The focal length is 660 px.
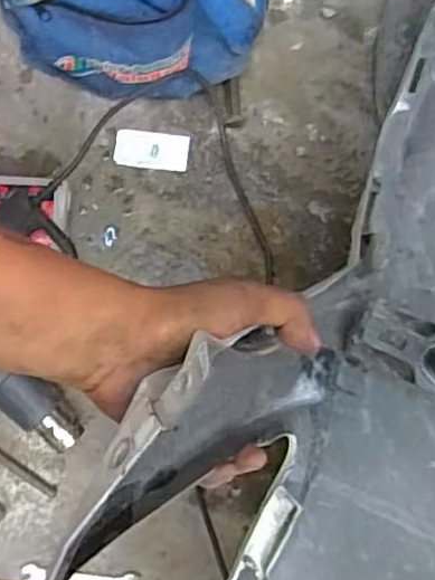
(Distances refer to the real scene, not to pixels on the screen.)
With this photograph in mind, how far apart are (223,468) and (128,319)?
0.394 ft

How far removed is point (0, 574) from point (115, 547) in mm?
117

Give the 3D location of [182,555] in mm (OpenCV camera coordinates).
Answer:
(-38, 265, 693)

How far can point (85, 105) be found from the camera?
71.3 cm

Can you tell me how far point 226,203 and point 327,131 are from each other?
0.145m

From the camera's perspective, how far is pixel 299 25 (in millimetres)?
765

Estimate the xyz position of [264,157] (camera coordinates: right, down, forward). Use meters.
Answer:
(0.051, -0.153, 0.747)

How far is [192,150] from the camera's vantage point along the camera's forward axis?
2.391 feet

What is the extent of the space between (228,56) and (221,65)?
0.012 metres

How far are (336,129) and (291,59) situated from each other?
0.096 metres

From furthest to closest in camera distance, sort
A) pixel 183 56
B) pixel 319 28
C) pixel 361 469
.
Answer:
pixel 319 28
pixel 183 56
pixel 361 469

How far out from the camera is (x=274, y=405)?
1.592 ft

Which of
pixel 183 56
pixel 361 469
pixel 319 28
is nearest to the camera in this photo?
pixel 361 469

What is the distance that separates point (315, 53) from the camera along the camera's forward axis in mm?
767

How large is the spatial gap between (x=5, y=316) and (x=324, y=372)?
26.8 centimetres

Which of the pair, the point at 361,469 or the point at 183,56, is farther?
the point at 183,56

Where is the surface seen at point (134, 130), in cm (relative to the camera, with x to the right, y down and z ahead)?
(-9.3, -18.0, 71.7)

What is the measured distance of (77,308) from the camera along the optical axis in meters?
0.348

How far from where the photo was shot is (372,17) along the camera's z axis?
2.548 ft

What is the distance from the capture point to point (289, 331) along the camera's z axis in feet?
1.307

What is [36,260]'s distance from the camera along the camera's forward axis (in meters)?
0.340

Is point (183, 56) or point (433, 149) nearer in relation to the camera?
point (433, 149)

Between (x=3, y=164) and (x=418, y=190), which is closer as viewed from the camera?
(x=418, y=190)
